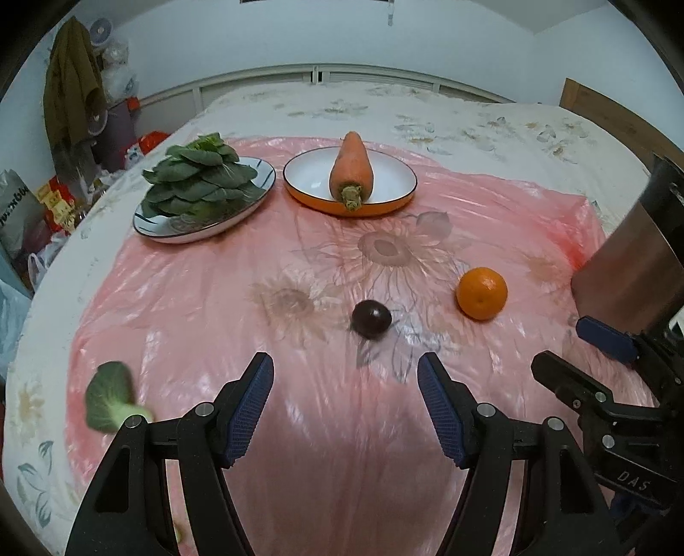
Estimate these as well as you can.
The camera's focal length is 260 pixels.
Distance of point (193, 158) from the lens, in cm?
19.4 centimetres, roughly.
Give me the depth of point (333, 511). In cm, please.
10.8 centimetres or so.
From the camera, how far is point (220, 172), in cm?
It's 22.3 centimetres away.
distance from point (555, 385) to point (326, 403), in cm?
roughly 13.3 centimetres
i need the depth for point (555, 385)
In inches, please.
The camera is 3.7 inches from point (555, 385).
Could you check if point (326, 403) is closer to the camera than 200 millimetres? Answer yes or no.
Yes
